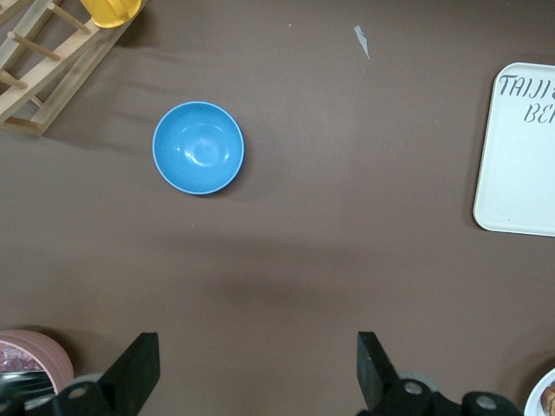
Can you estimate how wide the blue bowl actually is? No need to be exact.
Answer:
Roughly 133 mm.
